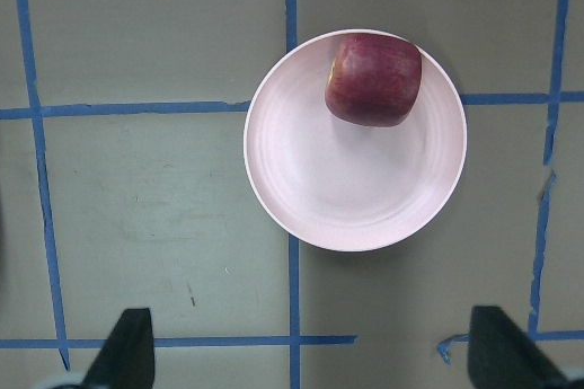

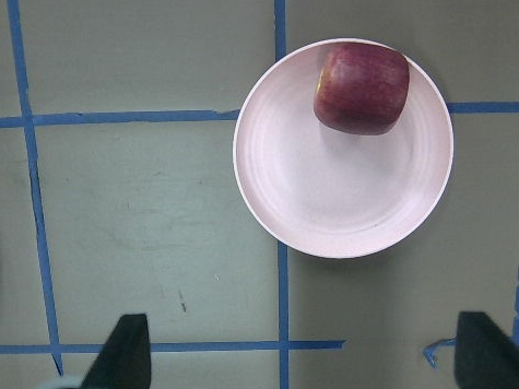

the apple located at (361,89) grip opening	6.9 centimeters.
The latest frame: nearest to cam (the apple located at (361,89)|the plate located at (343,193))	The apple.
